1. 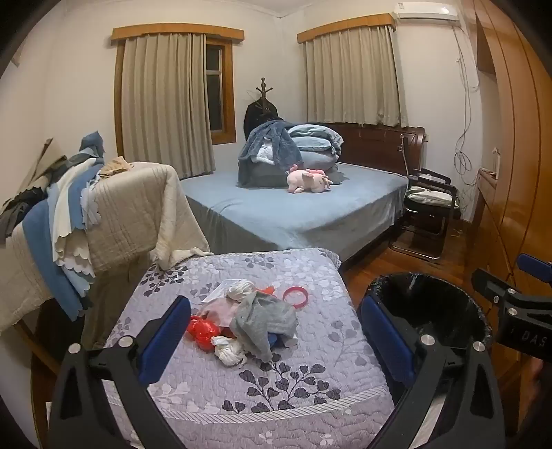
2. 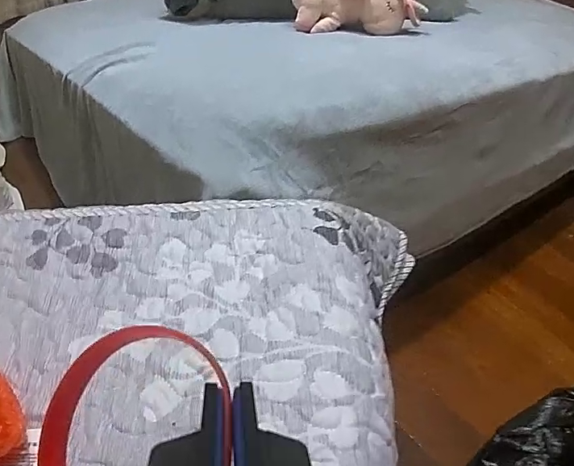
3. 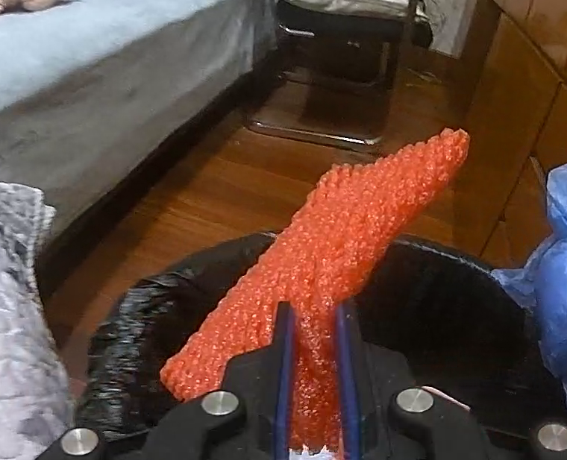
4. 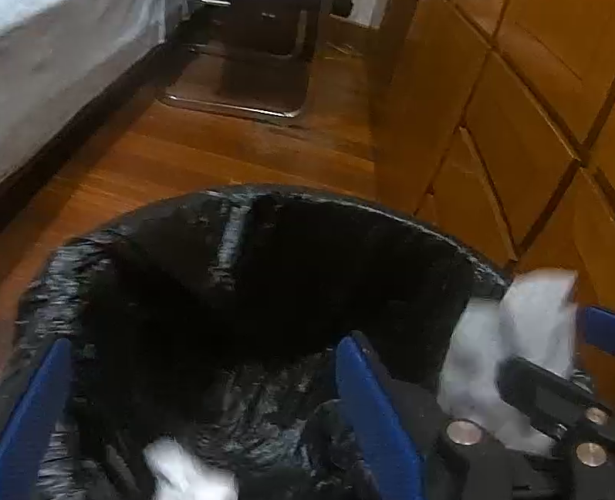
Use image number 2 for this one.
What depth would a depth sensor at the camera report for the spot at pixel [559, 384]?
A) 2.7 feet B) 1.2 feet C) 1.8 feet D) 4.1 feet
A) 2.7 feet
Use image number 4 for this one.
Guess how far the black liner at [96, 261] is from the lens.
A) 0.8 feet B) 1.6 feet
A) 0.8 feet
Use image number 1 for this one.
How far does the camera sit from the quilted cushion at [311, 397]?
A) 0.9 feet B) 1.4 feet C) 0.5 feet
A) 0.9 feet
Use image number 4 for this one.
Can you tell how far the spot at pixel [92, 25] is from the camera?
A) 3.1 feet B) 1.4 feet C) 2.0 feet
A) 3.1 feet
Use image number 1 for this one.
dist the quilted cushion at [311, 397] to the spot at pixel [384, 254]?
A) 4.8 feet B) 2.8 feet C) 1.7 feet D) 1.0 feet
A) 4.8 feet
